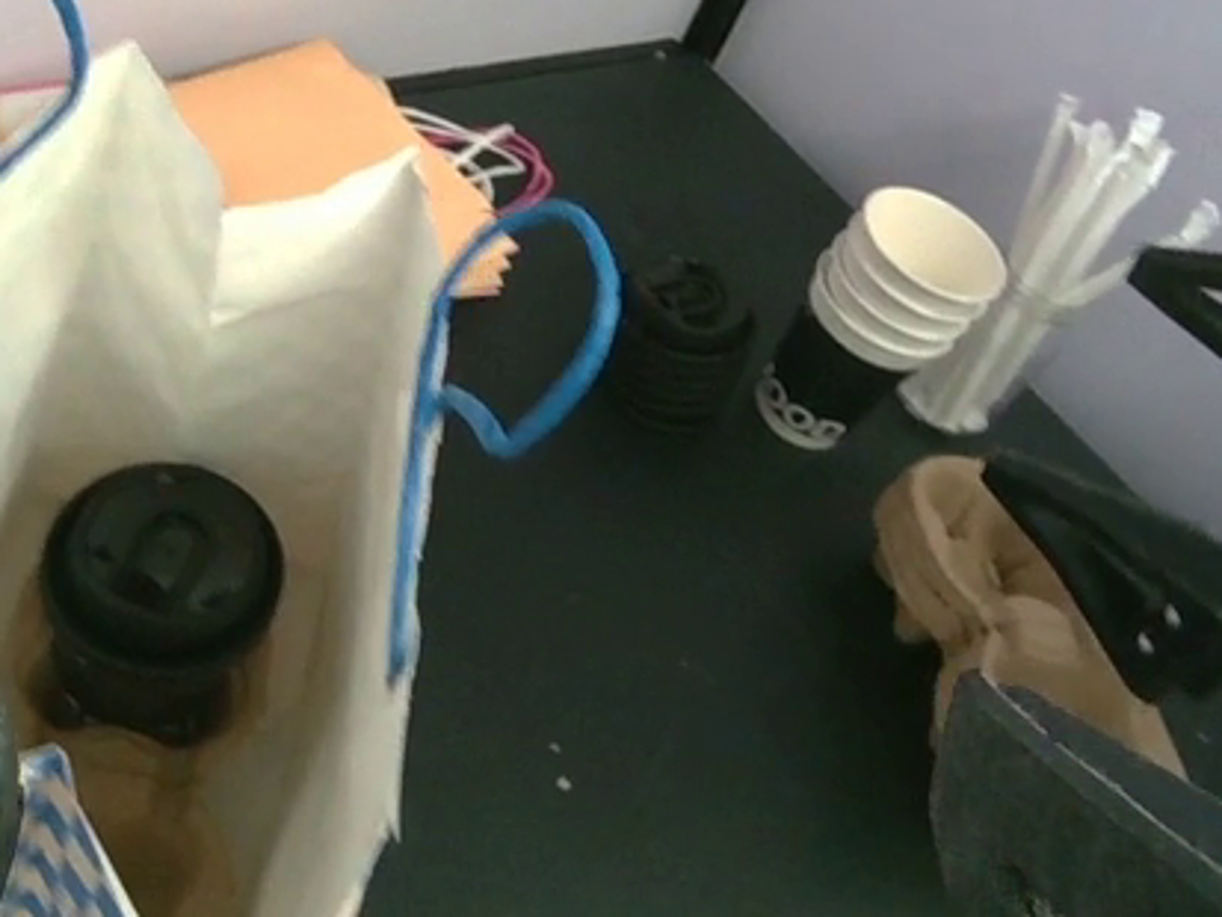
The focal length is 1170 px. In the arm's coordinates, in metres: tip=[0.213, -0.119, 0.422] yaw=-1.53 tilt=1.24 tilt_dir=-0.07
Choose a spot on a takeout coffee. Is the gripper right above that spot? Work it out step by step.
Takeout coffee: at (164, 581)
Going straight down, the gripper lands: below the image
Gap right in the image ≈ -0.031 m
Gap up in the image ≈ 0.182 m
Image right, in the arm's axes = (cos(yaw), sin(yaw)) = (cos(-1.53), sin(-1.53)) = (0.041, -0.999)
Image up, in the arm's axes = (-sin(yaw), cos(yaw)) = (0.999, 0.041)
Move = gap right * image right + gap up * image up = -0.031 * (0.041, -0.999) + 0.182 * (0.999, 0.041) = (0.181, 0.038) m
Target = tip + move = (0.213, -0.119) + (0.181, 0.038) = (0.394, -0.081) m
Length of the move = sqrt(0.181^2 + 0.038^2) = 0.185 m
Lined up (within 0.02 m)? 0.185 >= 0.02, so no
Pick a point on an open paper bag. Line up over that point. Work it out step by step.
Open paper bag: at (264, 365)
Going straight down, the gripper lands: below the image
Gap right in the image ≈ -0.012 m
Gap up in the image ≈ 0.243 m
Image right, in the arm's axes = (cos(yaw), sin(yaw)) = (cos(-1.53), sin(-1.53)) = (0.041, -0.999)
Image up, in the arm's axes = (-sin(yaw), cos(yaw)) = (0.999, 0.041)
Move = gap right * image right + gap up * image up = -0.012 * (0.041, -0.999) + 0.243 * (0.999, 0.041) = (0.242, 0.022) m
Target = tip + move = (0.213, -0.119) + (0.242, 0.022) = (0.455, -0.097) m
Length of the move = sqrt(0.242^2 + 0.022^2) = 0.243 m
Lined up to begin with (within 0.02 m)? 0.243 >= 0.02, so no
